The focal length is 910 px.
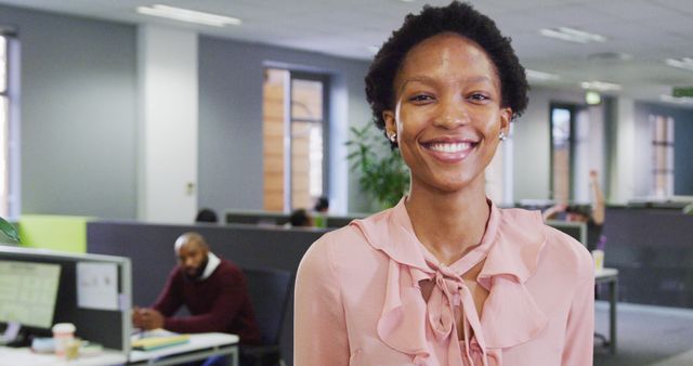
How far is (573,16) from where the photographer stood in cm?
823

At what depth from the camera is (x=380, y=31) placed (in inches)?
360

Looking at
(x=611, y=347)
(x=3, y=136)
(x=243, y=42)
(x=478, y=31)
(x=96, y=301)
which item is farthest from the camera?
(x=243, y=42)

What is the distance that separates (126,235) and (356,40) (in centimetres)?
414

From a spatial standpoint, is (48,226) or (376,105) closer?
(376,105)

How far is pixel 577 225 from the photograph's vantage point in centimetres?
559

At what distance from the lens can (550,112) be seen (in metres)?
15.5

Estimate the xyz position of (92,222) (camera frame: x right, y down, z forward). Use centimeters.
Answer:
(-193, 30, 695)

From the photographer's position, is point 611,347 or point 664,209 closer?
point 611,347

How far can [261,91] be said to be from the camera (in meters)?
10.3

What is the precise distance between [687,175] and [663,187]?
3.22 feet

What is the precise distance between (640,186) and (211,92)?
11.0m

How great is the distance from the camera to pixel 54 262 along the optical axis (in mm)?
3852

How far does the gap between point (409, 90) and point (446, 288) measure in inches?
9.4

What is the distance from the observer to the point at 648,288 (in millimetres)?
8766

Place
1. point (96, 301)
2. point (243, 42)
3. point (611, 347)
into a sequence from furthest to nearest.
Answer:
point (243, 42) > point (611, 347) > point (96, 301)

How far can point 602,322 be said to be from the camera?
8.12 metres

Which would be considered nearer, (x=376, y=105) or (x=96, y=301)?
(x=376, y=105)

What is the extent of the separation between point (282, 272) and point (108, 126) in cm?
497

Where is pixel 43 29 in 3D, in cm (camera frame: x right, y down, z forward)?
(-275, -139, 830)

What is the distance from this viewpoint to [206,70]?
380 inches

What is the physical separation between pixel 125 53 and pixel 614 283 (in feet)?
17.0

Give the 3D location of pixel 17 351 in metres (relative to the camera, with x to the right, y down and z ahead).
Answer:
(-1.34, 0.69, 3.72)
